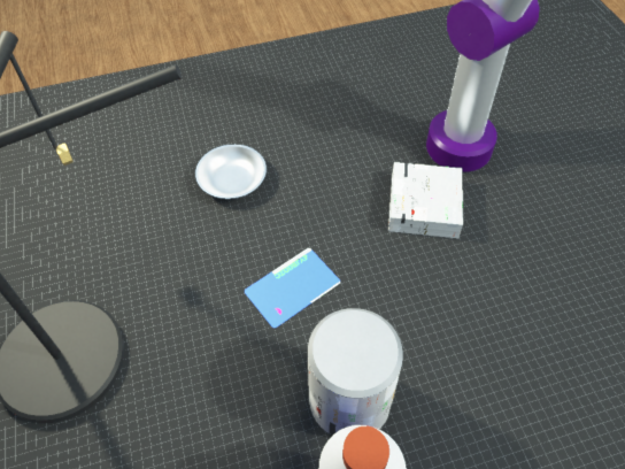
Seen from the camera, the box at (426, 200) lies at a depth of 26.6 inches.
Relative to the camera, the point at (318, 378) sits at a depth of 18.8 inches.
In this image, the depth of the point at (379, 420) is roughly 21.1 inches.
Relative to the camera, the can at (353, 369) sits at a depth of 18.9 inches.
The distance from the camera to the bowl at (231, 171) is 28.7 inches.
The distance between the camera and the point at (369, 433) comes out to 16.2 inches.
